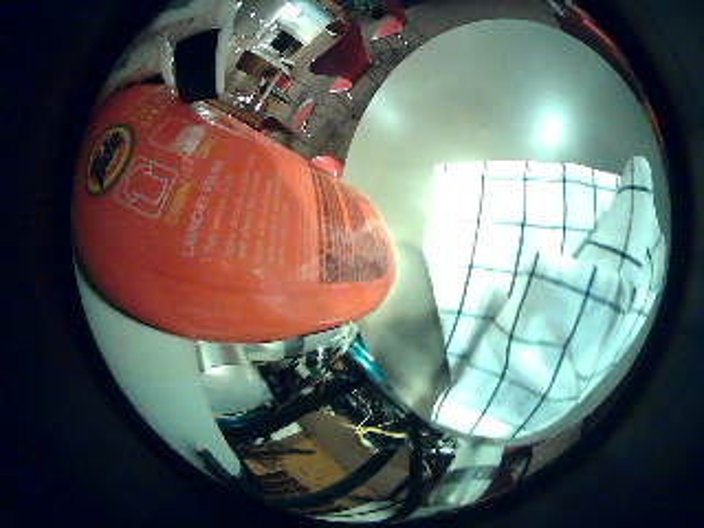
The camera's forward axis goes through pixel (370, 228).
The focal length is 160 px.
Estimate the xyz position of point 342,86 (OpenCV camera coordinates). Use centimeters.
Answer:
(-27.8, -110.6, 109.4)

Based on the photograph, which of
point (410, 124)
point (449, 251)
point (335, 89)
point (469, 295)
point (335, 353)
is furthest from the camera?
point (335, 89)

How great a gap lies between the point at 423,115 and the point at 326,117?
7.227 ft

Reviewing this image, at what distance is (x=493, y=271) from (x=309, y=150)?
2336 millimetres

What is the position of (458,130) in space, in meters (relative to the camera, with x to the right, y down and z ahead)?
(0.133, -0.146, 0.227)

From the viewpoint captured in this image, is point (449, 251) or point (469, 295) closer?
point (469, 295)

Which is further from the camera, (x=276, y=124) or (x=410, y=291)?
(x=276, y=124)

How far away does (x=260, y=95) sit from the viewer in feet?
10.957

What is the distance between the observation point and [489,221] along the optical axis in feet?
0.604

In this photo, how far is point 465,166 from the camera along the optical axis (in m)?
0.212

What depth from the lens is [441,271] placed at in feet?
0.662

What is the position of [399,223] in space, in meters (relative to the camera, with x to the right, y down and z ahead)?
(0.037, 0.002, 0.256)

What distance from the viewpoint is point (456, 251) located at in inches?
7.89

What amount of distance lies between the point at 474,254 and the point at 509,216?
0.066 metres

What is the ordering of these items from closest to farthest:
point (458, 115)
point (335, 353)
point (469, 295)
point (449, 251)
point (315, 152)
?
point (469, 295) < point (449, 251) < point (458, 115) < point (335, 353) < point (315, 152)

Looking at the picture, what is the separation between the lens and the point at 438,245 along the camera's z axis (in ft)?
0.703

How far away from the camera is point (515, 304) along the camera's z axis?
11.4 cm

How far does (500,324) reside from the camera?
120mm

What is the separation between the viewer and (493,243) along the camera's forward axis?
17.6 cm

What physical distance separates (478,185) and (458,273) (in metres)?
0.120

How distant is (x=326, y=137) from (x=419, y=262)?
207.6 centimetres

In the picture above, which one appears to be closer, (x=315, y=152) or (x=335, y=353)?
(x=335, y=353)

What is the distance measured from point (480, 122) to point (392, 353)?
39.2 cm
